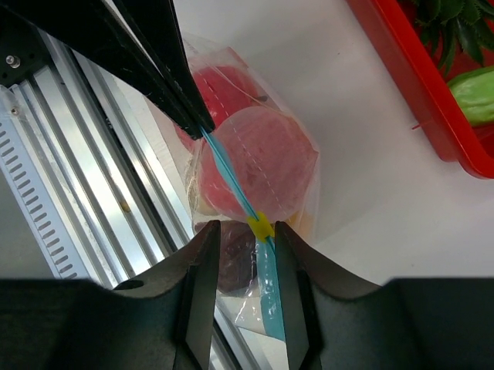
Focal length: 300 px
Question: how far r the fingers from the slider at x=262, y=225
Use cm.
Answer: About 1 cm.

